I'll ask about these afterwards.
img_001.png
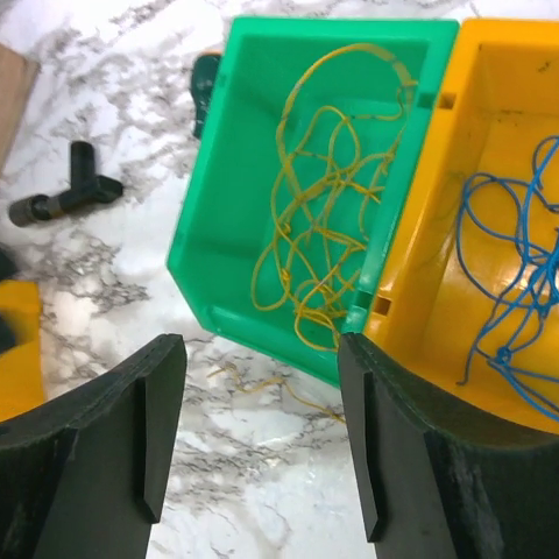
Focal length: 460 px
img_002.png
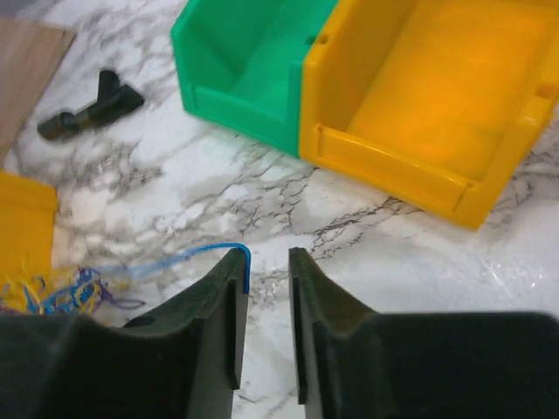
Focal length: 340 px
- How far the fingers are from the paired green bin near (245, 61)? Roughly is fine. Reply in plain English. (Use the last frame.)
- The distance from the fingertips to the paired green bin near (245, 61) is 23 cm.
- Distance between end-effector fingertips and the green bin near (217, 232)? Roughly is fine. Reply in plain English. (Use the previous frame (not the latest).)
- Straight-line range from the fingertips to the green bin near (217, 232): 13 cm.
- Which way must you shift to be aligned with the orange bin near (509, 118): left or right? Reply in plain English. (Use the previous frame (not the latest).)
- The lateral correction needed for the orange bin near (509, 118) is to the right.
